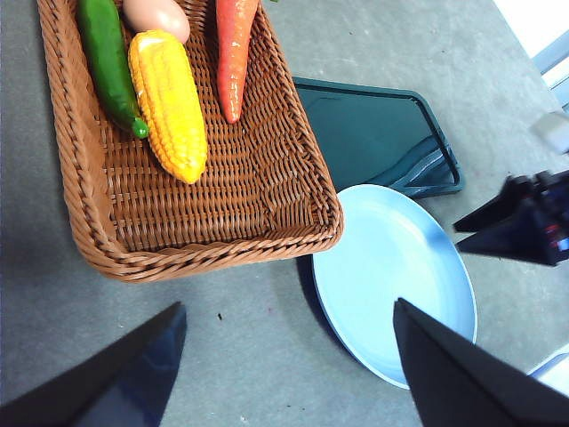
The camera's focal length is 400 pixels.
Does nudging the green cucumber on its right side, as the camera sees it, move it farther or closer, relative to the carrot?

farther

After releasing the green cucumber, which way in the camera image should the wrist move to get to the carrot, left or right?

right

